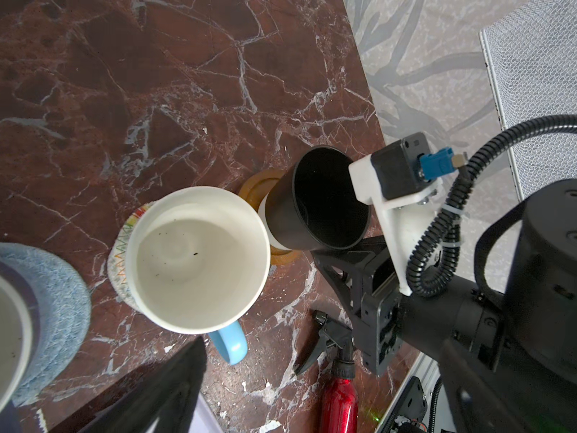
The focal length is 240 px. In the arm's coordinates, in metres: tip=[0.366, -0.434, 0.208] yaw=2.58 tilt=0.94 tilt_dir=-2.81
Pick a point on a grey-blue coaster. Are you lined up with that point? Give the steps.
Grey-blue coaster: at (60, 284)
Where the gripper would land if lowered straight down: (234, 323)
Error right in the picture ≈ -0.091 m
Error up in the picture ≈ 0.023 m
Picture right, in the arm's axes = (cos(yaw), sin(yaw)) = (cos(2.58), sin(2.58)) = (-0.846, 0.533)
Picture up, in the arm's axes = (-sin(yaw), cos(yaw)) = (-0.533, -0.846)
Move = error right * picture right + error up * picture up = -0.091 * (-0.846, 0.533) + 0.023 * (-0.533, -0.846) = (0.065, -0.068) m
Target = tip + move = (0.366, -0.434) + (0.065, -0.068) = (0.431, -0.502) m
Distance to move = sqrt(0.065^2 + (-0.068)^2) = 0.094 m
Lined up (within 0.02 m)? 0.094 >= 0.02, so no
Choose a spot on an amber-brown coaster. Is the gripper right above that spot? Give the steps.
Amber-brown coaster: at (256, 186)
Where the gripper would land if lowered straight down: (234, 323)
Error right in the picture ≈ 0.056 m
Error up in the picture ≈ 0.124 m
Picture right, in the arm's axes = (cos(yaw), sin(yaw)) = (cos(2.58), sin(2.58)) = (-0.846, 0.533)
Picture up, in the arm's axes = (-sin(yaw), cos(yaw)) = (-0.533, -0.846)
Move = error right * picture right + error up * picture up = 0.056 * (-0.846, 0.533) + 0.124 * (-0.533, -0.846) = (-0.113, -0.075) m
Target = tip + move = (0.366, -0.434) + (-0.113, -0.075) = (0.253, -0.509) m
Distance to move = sqrt((-0.113)^2 + (-0.075)^2) = 0.136 m
Lined up (within 0.02 m)? 0.136 >= 0.02, so no
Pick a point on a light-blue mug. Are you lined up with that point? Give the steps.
Light-blue mug: at (197, 258)
Where the gripper would land if lowered straight down: (234, 323)
Error right in the picture ≈ -0.001 m
Error up in the picture ≈ 0.043 m
Picture right, in the arm's axes = (cos(yaw), sin(yaw)) = (cos(2.58), sin(2.58)) = (-0.846, 0.533)
Picture up, in the arm's axes = (-sin(yaw), cos(yaw)) = (-0.533, -0.846)
Move = error right * picture right + error up * picture up = -0.001 * (-0.846, 0.533) + 0.043 * (-0.533, -0.846) = (-0.022, -0.037) m
Target = tip + move = (0.366, -0.434) + (-0.022, -0.037) = (0.344, -0.471) m
Distance to move = sqrt((-0.022)^2 + (-0.037)^2) = 0.043 m
Lined up (within 0.02 m)? 0.043 >= 0.02, so no
